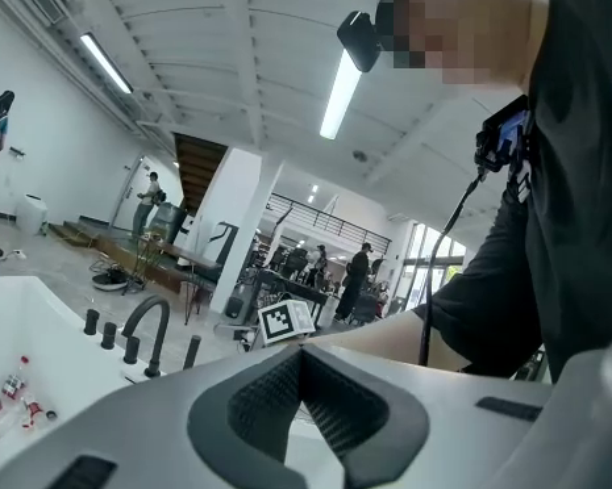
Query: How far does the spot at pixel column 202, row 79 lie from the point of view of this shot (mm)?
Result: 2091
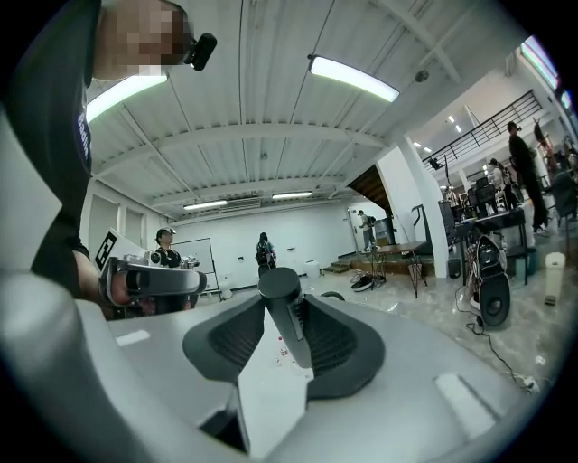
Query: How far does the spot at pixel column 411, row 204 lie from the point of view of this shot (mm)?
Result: 2516
